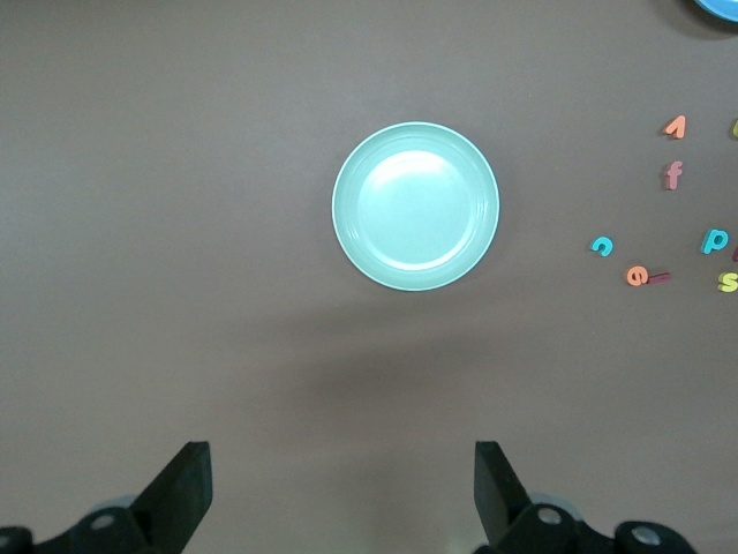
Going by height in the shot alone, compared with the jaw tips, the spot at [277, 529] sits lower.
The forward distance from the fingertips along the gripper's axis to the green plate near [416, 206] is 393 mm.
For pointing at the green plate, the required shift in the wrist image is up.
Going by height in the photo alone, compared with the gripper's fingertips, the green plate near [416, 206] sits higher.
